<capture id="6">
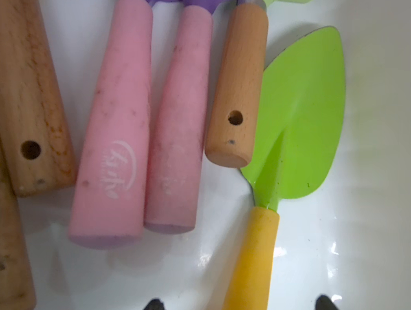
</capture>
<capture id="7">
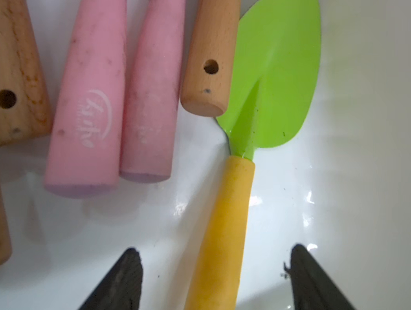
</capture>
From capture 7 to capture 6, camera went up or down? up
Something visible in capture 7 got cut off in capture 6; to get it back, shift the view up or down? down
